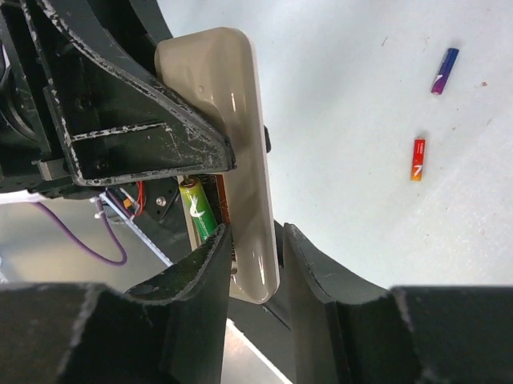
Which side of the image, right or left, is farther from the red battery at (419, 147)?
left

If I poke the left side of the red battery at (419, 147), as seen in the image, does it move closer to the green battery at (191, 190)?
no

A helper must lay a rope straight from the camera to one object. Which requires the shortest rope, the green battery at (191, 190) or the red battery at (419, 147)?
the green battery

